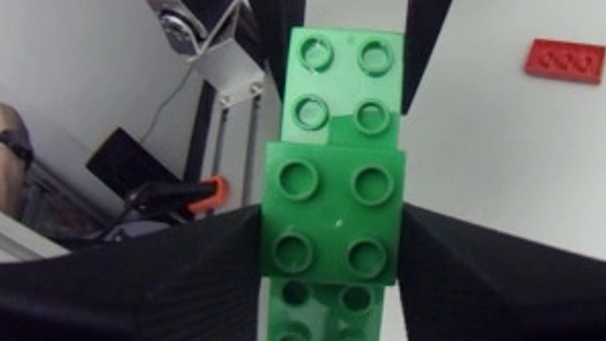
Prompt: For point [531, 160] and point [282, 274], which is farther from the camera?
Response: point [531, 160]

Prompt: How far are point [505, 31] and point [282, 274] from each other, in inches? A rough figure will do. Leave out the unit.
Response: 14

Prompt: Which of these two is further from the camera: point [227, 66], point [505, 31]?
Response: point [227, 66]

Prompt: From where this photo was taken, how far away is point [578, 158], in inches? A rough figure will do. Leave out the unit.
Response: 11

